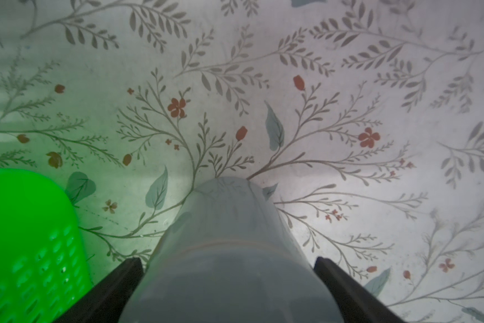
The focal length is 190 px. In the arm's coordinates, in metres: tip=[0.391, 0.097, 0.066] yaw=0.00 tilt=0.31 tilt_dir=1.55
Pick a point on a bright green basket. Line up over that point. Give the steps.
Bright green basket: pixel (26, 272)
Spot straight below the gripper: (228, 221)
Error right in the picture ≈ -0.098 m
Error up in the picture ≈ 0.001 m
Picture right, in the arm's axes = (cos(yaw), sin(yaw)) = (cos(0.00), sin(0.00)) = (1.000, 0.000)
Picture up, in the arm's axes = (-sin(yaw), cos(yaw)) = (0.000, 1.000)
Move = error right * picture right + error up * picture up = -0.098 * (1.000, 0.000) + 0.001 * (0.000, 1.000) = (-0.098, 0.001) m
New position = tip + move = (0.391, 0.097) + (-0.098, 0.001) = (0.293, 0.098) m
Length of the move = sqrt((-0.098)^2 + 0.001^2) = 0.098 m
Lined up before the move (within 0.02 m)? 0.098 >= 0.02, so no
